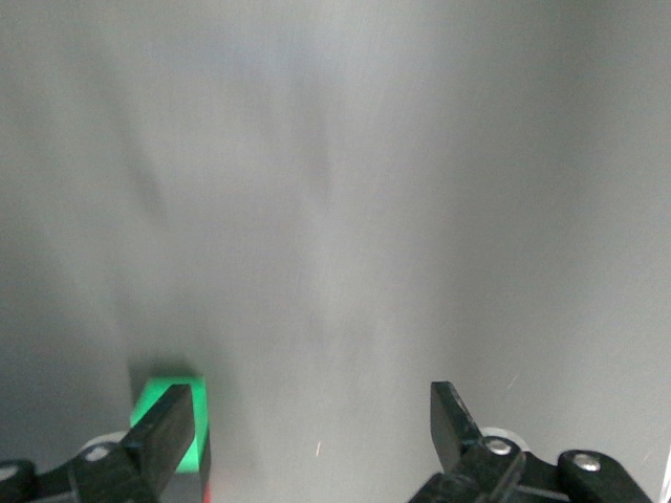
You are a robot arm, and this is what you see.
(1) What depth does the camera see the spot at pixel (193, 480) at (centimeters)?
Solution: 24.2 cm
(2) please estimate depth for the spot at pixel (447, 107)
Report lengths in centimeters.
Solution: 22.7 cm
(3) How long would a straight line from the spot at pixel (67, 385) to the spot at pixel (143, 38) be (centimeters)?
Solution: 20.8 cm
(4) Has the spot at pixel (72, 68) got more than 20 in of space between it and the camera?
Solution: nope
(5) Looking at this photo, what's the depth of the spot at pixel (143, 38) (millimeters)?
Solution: 197 mm
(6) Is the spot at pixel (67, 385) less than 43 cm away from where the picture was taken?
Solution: yep
